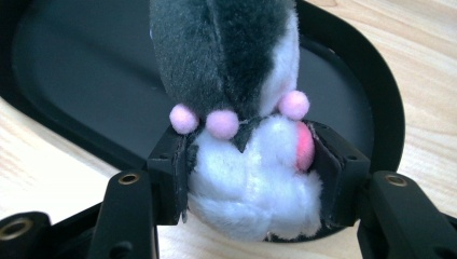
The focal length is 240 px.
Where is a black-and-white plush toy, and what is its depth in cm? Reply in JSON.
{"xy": [225, 41], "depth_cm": 6.4}
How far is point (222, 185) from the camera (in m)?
0.074
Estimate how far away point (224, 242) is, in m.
0.153
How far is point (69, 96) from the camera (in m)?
0.176
